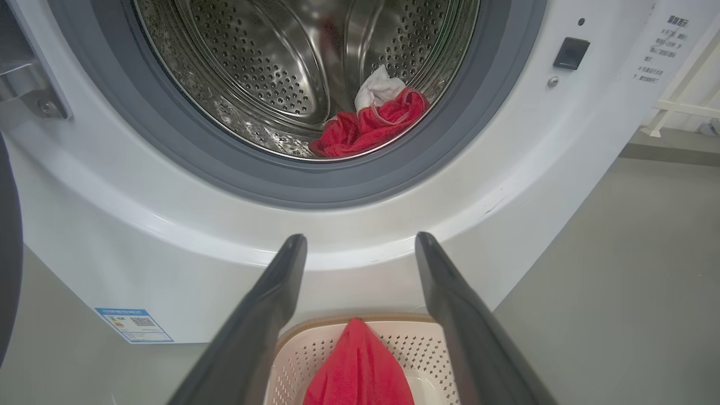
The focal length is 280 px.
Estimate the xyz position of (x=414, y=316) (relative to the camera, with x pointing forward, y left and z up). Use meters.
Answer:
(0.391, -0.077, -0.142)

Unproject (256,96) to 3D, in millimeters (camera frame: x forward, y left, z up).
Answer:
(559, 217, 252)

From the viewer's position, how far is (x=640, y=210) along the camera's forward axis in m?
0.914

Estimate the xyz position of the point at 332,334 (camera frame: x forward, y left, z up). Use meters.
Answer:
(0.387, 0.041, -0.167)

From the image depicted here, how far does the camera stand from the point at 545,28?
19.7 centimetres

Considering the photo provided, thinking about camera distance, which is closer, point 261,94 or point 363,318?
point 363,318

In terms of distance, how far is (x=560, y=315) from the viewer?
0.581 m

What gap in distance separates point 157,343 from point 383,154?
46.7 cm

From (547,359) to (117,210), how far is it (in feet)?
2.288

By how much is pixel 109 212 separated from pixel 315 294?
23.8 centimetres

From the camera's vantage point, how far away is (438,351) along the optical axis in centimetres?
42.6

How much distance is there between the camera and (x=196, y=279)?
1.056ft

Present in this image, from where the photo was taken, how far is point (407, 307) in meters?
0.419

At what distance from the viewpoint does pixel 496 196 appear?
0.289 meters

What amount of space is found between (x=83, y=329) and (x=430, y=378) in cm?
61.6

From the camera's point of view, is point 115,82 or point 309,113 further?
point 309,113

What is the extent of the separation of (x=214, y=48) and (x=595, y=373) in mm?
946

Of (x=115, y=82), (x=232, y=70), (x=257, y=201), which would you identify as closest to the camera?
(x=115, y=82)

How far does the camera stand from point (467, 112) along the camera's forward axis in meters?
0.237

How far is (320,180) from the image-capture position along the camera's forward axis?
0.947 ft

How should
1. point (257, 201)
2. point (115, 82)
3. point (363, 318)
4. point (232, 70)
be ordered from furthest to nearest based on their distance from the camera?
point (232, 70) → point (363, 318) → point (257, 201) → point (115, 82)

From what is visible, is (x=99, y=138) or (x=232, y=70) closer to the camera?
(x=99, y=138)

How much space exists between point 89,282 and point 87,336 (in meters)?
0.249
